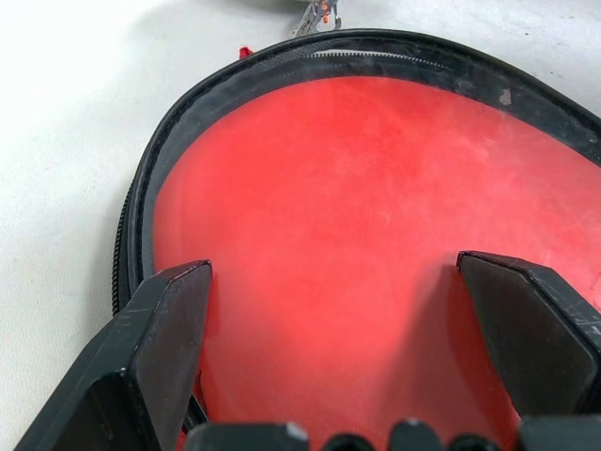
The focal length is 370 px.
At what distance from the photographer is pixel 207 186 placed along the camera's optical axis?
118 millimetres

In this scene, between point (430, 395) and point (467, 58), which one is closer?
point (430, 395)

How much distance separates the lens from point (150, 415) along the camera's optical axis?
2.44 inches

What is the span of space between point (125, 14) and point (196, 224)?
0.472 ft

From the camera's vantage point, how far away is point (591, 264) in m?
0.11

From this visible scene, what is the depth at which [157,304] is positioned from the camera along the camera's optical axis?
0.07 metres

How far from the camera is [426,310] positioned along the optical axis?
0.331ft

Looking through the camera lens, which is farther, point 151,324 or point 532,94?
point 532,94

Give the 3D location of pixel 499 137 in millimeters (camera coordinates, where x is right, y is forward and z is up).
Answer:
(76, 135, 35)

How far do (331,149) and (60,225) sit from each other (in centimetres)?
9.7

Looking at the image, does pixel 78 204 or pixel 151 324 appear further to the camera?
pixel 78 204

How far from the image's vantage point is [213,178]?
0.392ft

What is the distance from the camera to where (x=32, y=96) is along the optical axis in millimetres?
155

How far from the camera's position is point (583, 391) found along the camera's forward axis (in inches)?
2.39

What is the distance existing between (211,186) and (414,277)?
0.07 metres

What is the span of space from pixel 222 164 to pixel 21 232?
7.2 centimetres

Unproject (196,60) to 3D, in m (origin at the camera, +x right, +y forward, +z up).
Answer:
(-0.047, 0.173, 0.081)
